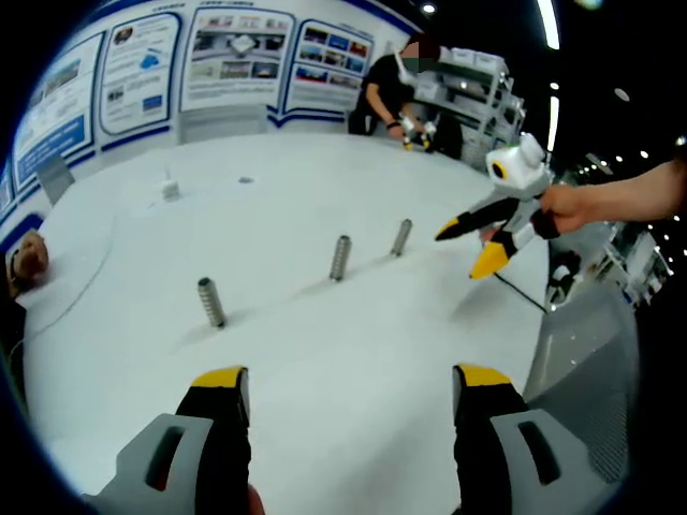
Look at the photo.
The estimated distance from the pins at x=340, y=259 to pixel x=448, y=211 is 40.6cm.
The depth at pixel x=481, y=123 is 158.7cm.
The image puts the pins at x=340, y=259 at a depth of 24.5cm.
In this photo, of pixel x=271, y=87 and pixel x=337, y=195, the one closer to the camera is pixel x=337, y=195.
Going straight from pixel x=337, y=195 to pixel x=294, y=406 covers 39.2cm.
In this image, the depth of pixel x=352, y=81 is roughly 197.2cm.
